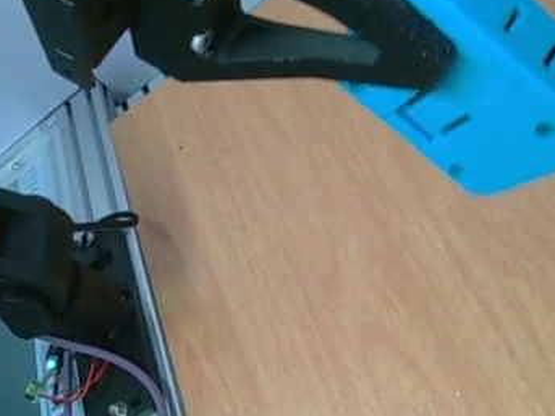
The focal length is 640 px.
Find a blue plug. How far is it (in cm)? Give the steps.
Pixel: (525, 101)
Endpoints: (421, 150), (541, 6)
Apparent size = √((541 - 421)² + (150 - 6)²) = 187 px
True size ≈ 4.8 cm
Distance from the camera = focal length · true size / apparent size = 640 · 4.8 / 187 = 16.4 cm
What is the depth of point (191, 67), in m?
0.187
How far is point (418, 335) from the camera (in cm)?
38.9
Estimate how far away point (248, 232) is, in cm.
50.3
